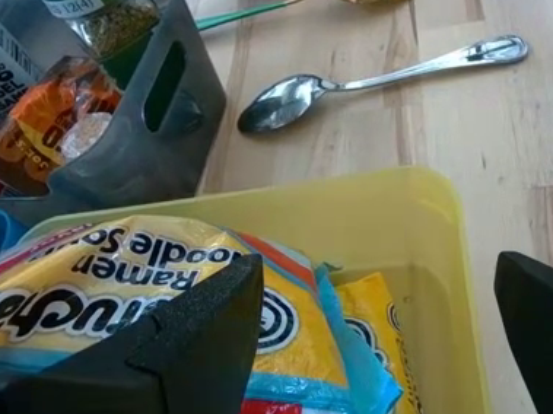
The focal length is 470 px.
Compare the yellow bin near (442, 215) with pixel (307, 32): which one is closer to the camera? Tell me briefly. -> The yellow bin near (442, 215), it seems.
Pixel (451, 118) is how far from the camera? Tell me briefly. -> I'd say 25.2 centimetres.
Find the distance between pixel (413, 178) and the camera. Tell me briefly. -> Close to 16.9 centimetres.
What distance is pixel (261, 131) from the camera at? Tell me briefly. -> Pixel (261, 131) sits about 29.3 centimetres away.
